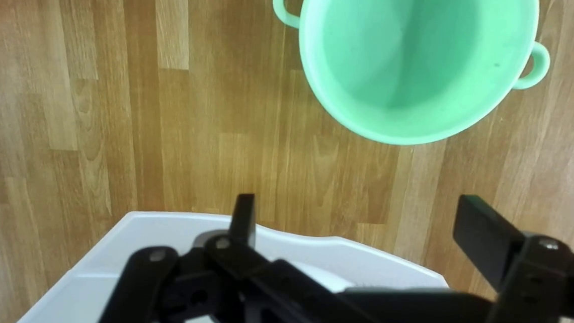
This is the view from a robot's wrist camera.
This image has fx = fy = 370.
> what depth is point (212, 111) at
around 0.334 m
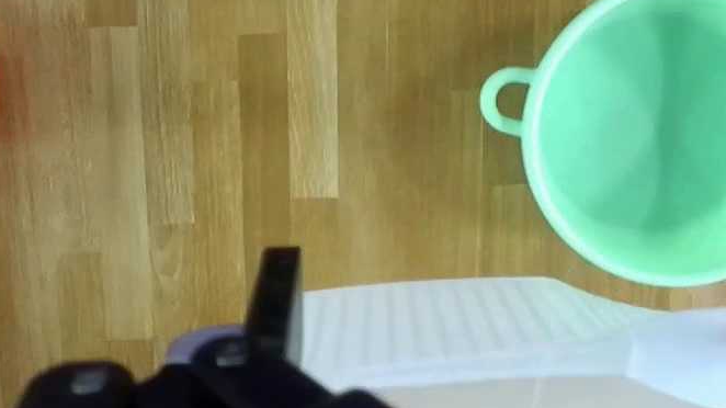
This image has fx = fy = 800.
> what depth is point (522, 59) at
around 0.442 m
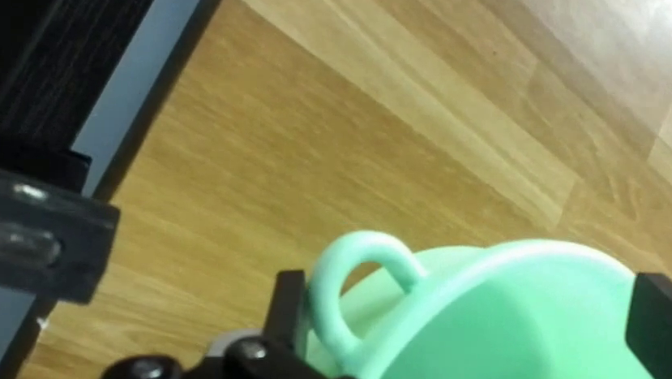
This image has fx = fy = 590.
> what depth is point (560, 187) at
around 0.250 m
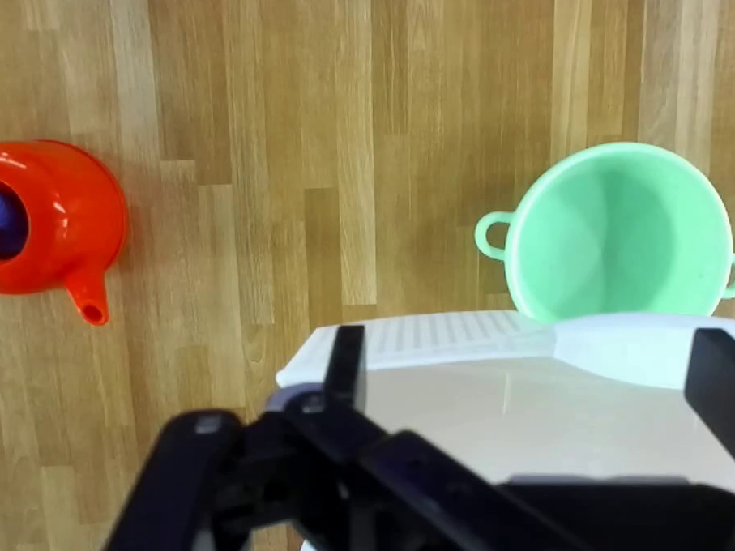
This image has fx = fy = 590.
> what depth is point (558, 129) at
around 0.444 m
